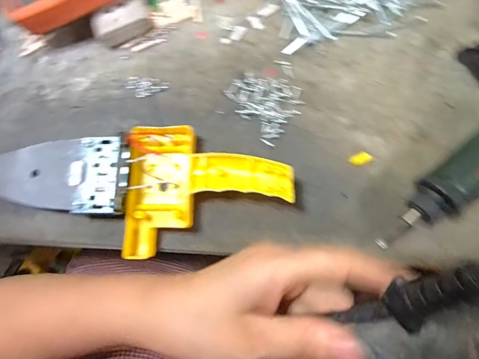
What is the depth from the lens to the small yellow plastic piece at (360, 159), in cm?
32.6
